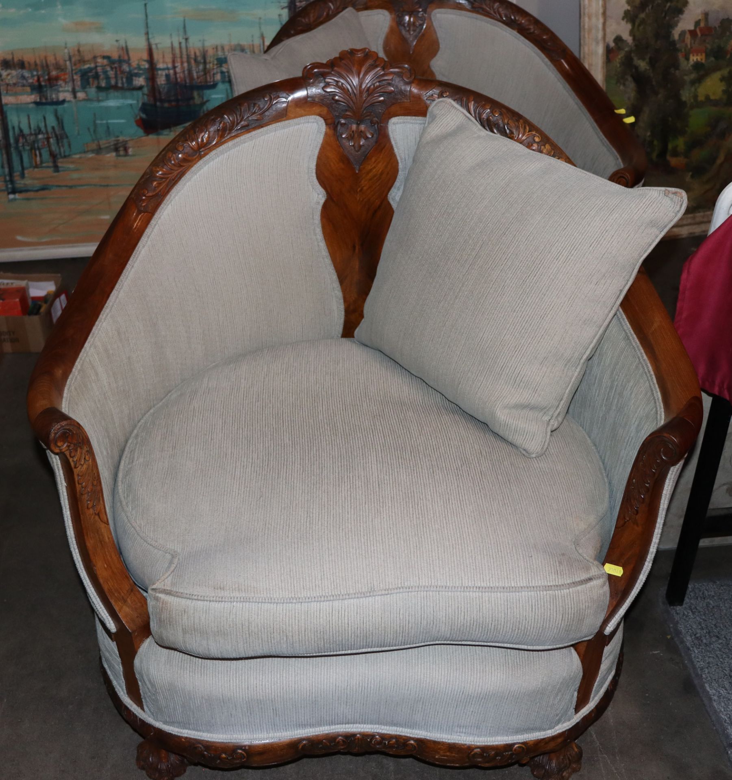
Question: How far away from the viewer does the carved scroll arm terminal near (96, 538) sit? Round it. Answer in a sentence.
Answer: I'd say 5 feet.

